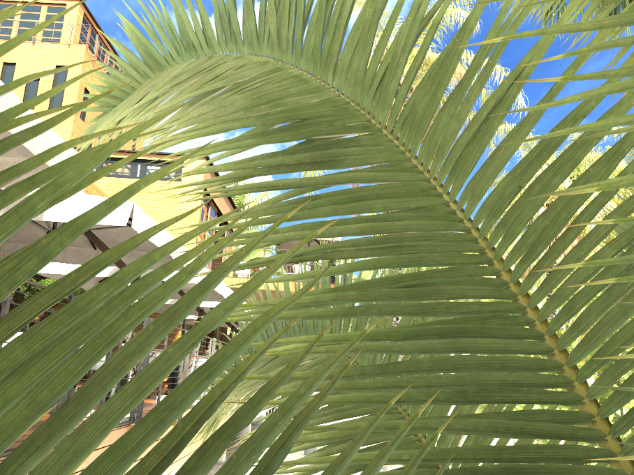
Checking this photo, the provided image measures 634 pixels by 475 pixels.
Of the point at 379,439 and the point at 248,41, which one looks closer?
the point at 379,439

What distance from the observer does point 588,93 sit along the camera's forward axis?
1.59ft

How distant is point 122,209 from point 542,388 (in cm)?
496

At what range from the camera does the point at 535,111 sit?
2.43ft

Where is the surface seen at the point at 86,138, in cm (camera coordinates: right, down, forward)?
(-22, -9, 58)

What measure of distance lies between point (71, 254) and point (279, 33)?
23.0 feet

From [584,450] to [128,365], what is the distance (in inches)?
16.2

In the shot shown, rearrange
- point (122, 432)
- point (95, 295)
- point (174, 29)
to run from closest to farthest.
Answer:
point (95, 295) < point (174, 29) < point (122, 432)

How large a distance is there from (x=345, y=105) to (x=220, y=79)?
35cm

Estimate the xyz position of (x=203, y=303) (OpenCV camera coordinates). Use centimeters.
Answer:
(-216, 125, 1178)

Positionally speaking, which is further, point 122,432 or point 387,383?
point 122,432

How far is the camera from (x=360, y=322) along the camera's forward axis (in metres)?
1.46

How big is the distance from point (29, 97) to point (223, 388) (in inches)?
1277

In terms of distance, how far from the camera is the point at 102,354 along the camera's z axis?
399mm

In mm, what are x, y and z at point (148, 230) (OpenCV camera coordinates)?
(-146, -6, 535)

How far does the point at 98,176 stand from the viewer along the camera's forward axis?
56cm

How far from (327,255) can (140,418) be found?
5647mm

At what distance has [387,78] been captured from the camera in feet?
3.03

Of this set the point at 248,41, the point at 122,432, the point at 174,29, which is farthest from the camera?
the point at 122,432

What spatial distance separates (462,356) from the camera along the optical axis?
1.99 ft

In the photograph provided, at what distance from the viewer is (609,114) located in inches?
28.4

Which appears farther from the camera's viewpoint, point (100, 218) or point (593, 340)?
point (593, 340)

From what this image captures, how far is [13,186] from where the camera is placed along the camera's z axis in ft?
1.62
